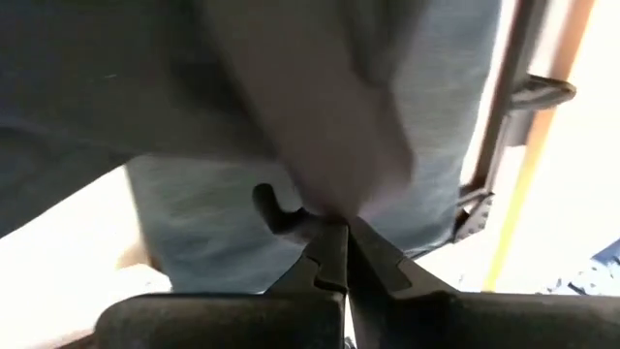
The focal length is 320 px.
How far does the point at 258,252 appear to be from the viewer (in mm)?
237

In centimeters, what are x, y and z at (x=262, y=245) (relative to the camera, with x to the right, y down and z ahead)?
(-3.7, 5.2, 23.6)

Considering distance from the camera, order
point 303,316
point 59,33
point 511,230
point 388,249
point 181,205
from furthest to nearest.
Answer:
point 511,230, point 181,205, point 59,33, point 388,249, point 303,316

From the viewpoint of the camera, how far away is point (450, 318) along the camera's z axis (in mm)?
37

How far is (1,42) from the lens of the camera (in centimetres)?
12.6

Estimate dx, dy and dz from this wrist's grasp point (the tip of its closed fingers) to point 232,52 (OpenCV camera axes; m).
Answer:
(-0.047, -0.076, 0.036)

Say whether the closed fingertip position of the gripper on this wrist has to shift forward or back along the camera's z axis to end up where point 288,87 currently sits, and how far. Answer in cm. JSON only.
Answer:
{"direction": "forward", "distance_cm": 4.3}

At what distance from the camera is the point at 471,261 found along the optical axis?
1.562 ft

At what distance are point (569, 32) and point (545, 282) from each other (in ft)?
1.77

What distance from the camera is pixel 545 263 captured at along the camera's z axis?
0.61m

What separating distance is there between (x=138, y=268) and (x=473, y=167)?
0.37 meters

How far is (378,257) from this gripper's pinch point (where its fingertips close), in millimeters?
37

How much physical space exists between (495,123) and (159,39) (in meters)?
0.34

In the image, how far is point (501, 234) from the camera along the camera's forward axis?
0.50 m

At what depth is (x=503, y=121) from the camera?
0.34m

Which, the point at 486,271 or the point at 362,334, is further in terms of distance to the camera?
the point at 486,271

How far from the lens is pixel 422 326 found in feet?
0.15

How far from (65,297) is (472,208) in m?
0.42

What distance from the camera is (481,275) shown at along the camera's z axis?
0.53 metres

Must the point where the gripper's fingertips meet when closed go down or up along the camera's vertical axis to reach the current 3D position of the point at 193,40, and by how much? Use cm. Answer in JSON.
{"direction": "up", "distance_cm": 8.6}

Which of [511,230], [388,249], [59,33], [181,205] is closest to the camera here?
[388,249]

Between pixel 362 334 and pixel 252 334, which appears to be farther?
pixel 362 334

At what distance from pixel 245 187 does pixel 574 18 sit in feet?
1.35

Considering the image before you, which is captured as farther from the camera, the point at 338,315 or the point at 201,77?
the point at 201,77

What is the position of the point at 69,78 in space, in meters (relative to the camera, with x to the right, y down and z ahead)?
(-0.109, -0.044, 0.140)

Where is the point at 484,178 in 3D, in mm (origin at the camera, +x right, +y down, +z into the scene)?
(215, 3, 385)

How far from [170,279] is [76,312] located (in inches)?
2.95
